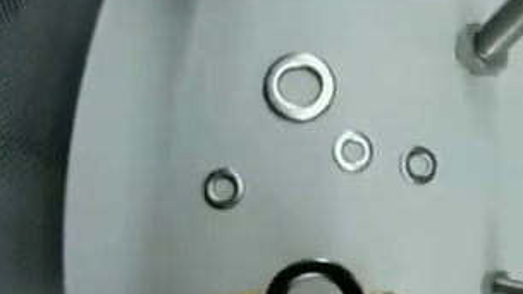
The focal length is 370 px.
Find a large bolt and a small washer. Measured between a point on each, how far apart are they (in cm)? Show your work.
Large bolt: at (484, 45), depth ≈ 17.1 cm
Small washer: at (353, 165), depth ≈ 17.3 cm
Offset in the image plane ≈ 9.5 cm
Depth offset = 17.3 − 17.1 = 0.2 cm
Distance = √(offset in the image plane² + depth offset²) = √(9.5² + 0.2²) = 9.5 cm
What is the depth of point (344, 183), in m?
0.172
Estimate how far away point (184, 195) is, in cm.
16.8
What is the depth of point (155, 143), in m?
0.173
